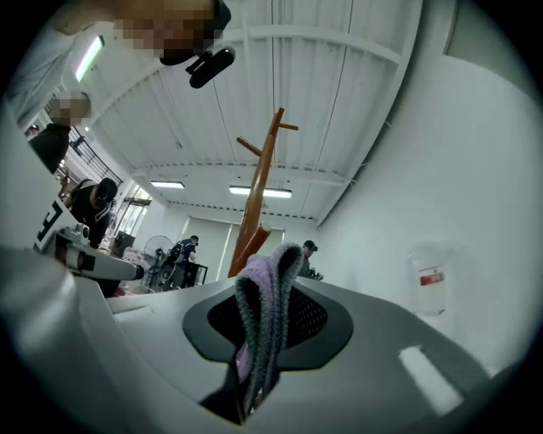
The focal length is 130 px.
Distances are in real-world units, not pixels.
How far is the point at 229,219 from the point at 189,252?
1.777 meters

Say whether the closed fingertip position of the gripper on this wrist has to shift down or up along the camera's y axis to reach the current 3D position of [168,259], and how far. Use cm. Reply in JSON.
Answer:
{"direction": "down", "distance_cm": 88.1}

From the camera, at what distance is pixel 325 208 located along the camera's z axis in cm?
296.8

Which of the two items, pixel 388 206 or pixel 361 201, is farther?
pixel 361 201

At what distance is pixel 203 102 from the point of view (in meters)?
1.281

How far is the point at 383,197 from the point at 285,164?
153.7cm

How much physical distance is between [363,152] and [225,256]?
3.943m

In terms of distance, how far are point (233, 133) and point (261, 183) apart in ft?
6.270

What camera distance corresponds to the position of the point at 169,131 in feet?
5.486

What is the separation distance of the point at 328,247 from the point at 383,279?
5.716ft

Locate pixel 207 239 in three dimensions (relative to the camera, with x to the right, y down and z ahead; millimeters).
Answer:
(-2056, 846, 3775)

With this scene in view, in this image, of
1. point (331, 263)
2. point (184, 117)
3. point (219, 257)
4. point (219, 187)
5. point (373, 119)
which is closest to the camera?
point (373, 119)

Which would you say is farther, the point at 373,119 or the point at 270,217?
the point at 270,217

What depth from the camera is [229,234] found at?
3810mm

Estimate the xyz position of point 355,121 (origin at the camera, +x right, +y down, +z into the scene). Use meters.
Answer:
(1.055, -1.164, 1.261)

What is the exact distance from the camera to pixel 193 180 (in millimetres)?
2856

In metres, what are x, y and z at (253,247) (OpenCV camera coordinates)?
(-0.025, 0.044, 0.162)

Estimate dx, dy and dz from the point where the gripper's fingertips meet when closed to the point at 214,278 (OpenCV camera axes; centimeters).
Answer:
(-164.9, 182.5, 314.3)

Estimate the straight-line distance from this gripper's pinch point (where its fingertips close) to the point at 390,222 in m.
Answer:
1.621

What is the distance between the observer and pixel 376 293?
42.27 inches

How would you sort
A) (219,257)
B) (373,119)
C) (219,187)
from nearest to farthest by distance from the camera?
(373,119)
(219,187)
(219,257)

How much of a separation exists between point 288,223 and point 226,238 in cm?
191.8

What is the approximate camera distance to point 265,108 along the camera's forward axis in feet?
4.440

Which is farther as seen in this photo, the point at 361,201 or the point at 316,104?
the point at 361,201

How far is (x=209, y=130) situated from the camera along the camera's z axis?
1.676 meters

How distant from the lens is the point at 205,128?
5.416 ft

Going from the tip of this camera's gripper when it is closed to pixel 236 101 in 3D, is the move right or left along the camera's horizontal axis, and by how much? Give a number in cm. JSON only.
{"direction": "left", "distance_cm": 44.7}
